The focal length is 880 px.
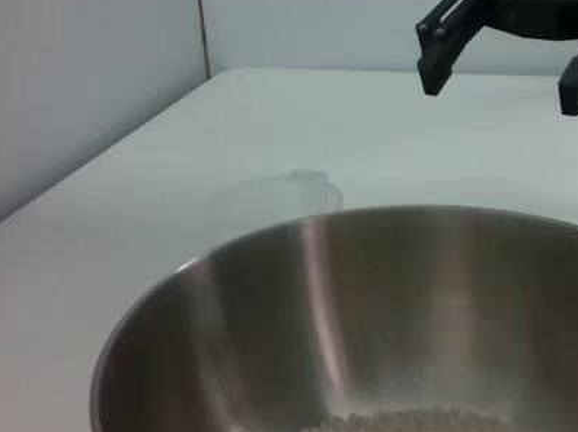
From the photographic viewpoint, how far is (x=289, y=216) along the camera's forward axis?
603 millimetres

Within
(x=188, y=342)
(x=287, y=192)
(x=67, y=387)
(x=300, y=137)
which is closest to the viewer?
(x=188, y=342)

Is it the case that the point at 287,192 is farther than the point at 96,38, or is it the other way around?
the point at 96,38

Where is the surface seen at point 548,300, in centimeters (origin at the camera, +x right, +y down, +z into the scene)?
(11.0, 3.6, 38.1)

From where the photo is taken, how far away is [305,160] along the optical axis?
69.4cm

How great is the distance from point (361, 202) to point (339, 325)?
0.216m

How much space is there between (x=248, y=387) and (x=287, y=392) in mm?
21

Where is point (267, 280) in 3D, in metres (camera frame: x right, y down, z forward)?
(-0.010, 0.028, 0.396)

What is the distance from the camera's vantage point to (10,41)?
0.647 m

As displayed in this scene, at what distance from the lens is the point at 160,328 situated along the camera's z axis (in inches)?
13.74

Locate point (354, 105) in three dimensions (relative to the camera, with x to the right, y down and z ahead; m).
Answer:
(0.060, -0.101, 0.804)

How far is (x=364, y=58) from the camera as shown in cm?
89.2

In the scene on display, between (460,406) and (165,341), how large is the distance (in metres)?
0.137

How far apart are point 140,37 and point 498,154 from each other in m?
0.349

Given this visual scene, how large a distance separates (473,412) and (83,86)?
1.540 ft

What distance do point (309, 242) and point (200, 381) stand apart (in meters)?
0.083

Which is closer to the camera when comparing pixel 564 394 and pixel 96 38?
pixel 564 394

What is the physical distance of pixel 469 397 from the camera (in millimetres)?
397

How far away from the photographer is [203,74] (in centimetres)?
93.8

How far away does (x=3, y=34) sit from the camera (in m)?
0.640

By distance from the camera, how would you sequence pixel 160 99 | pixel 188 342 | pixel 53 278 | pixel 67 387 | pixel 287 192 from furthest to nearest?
pixel 160 99 > pixel 287 192 > pixel 53 278 > pixel 67 387 > pixel 188 342

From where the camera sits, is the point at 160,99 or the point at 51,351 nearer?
the point at 51,351

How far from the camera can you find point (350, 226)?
0.410 metres
